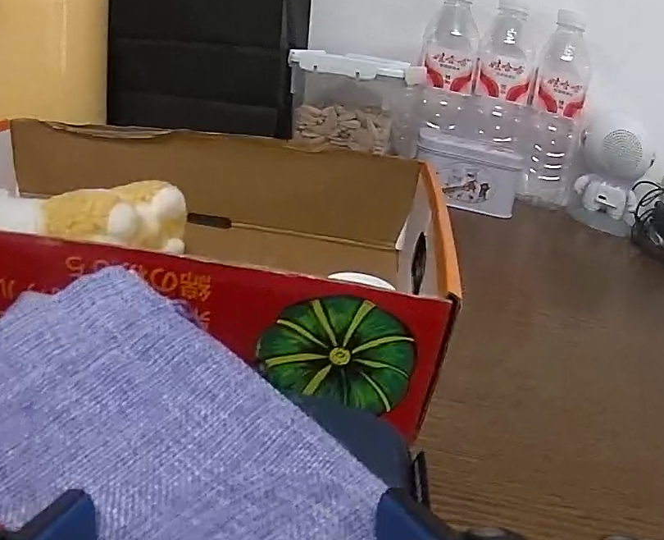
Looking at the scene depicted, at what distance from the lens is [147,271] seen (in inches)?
8.47

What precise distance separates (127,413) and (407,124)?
506mm

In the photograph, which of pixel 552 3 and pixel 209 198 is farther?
pixel 552 3

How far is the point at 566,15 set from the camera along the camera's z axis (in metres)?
0.60

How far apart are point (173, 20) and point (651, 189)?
1.817ft

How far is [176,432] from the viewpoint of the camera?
165 millimetres

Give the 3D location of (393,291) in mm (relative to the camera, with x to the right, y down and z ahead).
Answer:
(21, 7, 210)

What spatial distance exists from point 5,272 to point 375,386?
0.507 feet

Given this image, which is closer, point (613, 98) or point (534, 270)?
point (534, 270)

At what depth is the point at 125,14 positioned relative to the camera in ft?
1.99

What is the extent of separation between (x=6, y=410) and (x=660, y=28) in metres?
0.73

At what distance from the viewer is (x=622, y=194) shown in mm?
634

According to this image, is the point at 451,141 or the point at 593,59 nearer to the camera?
the point at 451,141

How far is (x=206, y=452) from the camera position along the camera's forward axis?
0.535 feet

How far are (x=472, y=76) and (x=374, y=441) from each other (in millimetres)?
519

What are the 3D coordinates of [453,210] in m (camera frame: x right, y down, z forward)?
(0.118, -0.059, 0.583)

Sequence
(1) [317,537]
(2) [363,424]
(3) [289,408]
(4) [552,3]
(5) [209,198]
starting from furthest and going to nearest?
(4) [552,3]
(5) [209,198]
(2) [363,424]
(3) [289,408]
(1) [317,537]

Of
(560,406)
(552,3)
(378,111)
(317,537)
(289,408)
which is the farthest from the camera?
(552,3)

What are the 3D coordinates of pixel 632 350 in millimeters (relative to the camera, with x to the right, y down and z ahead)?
(202, 46, 370)

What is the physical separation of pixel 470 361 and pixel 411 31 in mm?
469

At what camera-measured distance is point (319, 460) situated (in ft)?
0.55

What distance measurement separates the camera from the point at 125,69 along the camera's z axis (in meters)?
0.62

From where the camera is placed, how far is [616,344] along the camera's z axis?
372 millimetres
